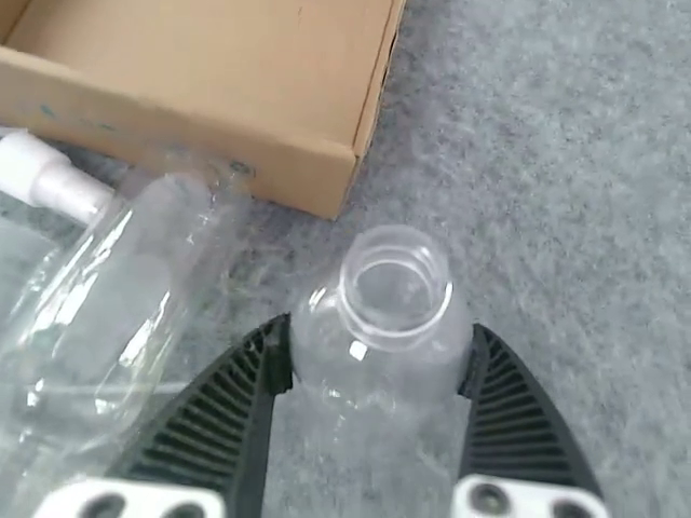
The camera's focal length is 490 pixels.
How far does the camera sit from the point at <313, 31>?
approximately 23.1 cm

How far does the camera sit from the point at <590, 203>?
approximately 22.1 cm

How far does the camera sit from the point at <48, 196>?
approximately 18.0 cm

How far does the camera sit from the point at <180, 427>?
approximately 9.2 cm

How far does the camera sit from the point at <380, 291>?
approximately 11.8 cm

